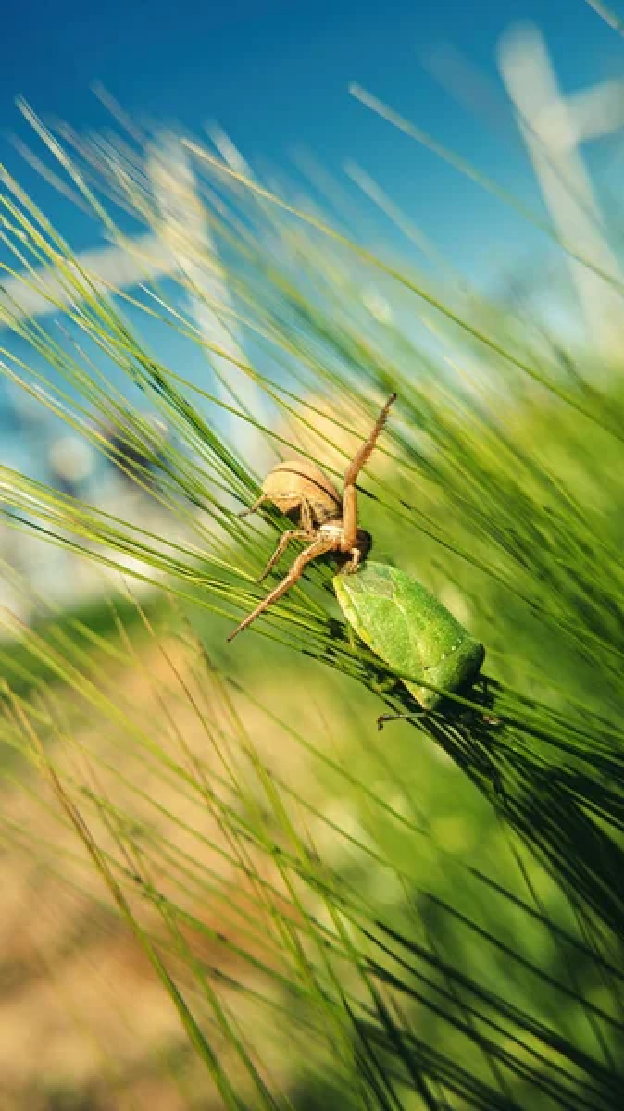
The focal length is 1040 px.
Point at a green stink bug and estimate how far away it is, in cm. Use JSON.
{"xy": [410, 630], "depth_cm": 6.7}
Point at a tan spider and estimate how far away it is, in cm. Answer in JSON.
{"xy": [315, 515], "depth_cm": 7.3}
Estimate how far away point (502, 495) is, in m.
0.072
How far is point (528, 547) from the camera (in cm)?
7.4
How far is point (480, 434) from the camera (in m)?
0.073
